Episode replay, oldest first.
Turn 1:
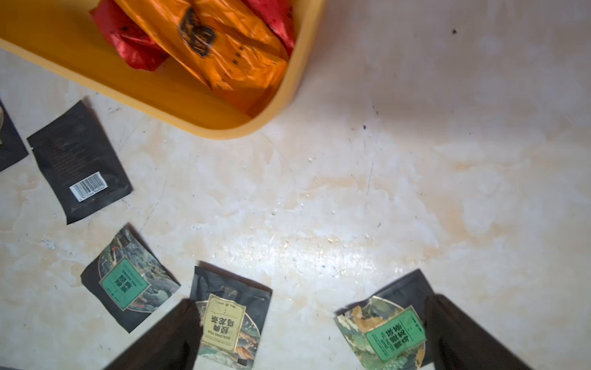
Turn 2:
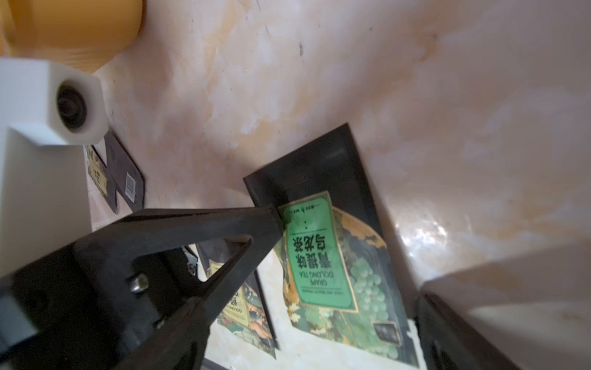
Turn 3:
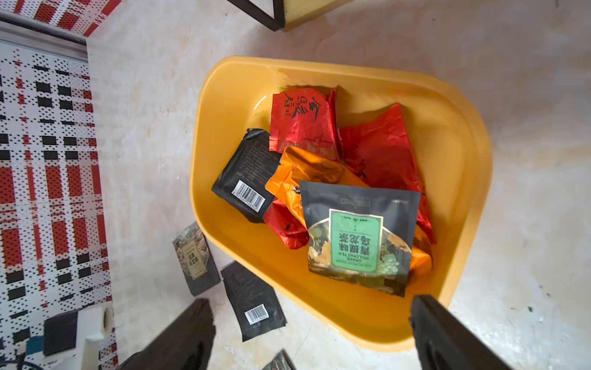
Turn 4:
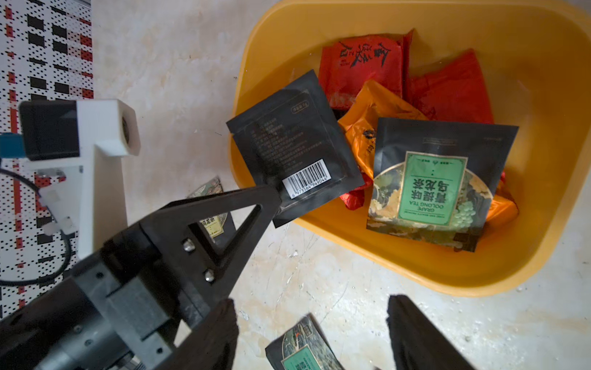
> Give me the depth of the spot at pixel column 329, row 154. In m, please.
0.186 metres
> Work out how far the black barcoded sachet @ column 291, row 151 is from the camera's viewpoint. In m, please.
0.193 metres
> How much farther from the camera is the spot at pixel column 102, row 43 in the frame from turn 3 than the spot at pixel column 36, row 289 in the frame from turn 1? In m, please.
0.249 metres
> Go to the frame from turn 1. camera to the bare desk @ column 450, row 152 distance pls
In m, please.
0.190 metres
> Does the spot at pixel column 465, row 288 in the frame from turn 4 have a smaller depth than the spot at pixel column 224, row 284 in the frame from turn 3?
Yes
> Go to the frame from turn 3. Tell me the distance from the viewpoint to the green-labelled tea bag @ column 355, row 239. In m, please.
0.180 metres
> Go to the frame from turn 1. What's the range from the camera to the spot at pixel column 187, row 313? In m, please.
0.093 metres
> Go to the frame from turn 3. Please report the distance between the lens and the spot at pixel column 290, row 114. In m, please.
0.226 metres
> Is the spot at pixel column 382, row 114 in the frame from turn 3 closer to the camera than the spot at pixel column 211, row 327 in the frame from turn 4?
No
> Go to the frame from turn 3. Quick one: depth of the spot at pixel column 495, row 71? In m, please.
0.160 metres
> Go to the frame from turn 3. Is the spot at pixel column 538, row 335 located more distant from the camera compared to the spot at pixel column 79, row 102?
No
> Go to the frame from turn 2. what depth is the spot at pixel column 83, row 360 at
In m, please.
0.108 metres
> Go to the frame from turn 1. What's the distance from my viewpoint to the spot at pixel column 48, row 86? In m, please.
0.248 metres
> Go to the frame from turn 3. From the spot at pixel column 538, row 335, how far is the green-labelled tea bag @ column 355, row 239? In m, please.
0.134 metres
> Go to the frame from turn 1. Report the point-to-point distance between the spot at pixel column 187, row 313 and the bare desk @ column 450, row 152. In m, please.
0.203 metres
